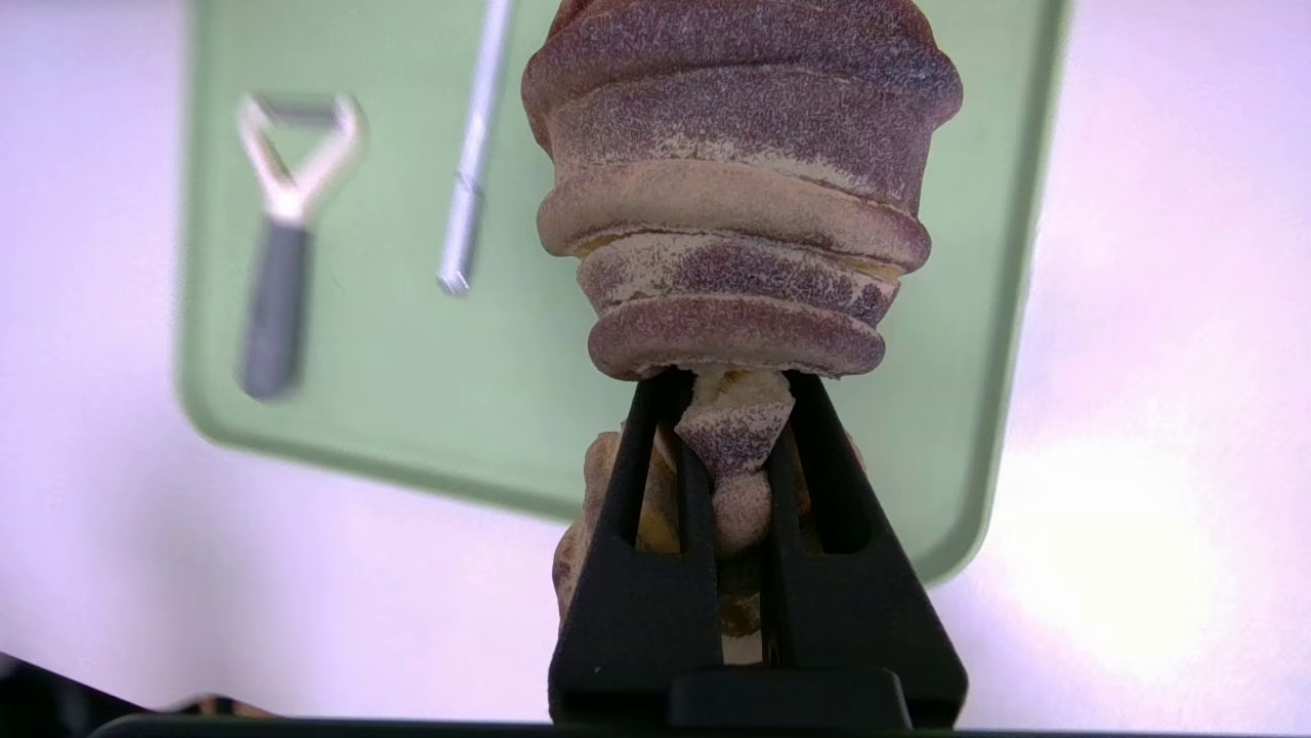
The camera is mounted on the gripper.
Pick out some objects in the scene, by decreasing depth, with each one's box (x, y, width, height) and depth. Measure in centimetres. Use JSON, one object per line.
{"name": "vegetable peeler", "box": [238, 95, 127, 306], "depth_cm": 31.0}
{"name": "green tray", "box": [179, 0, 886, 581], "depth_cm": 29.6}

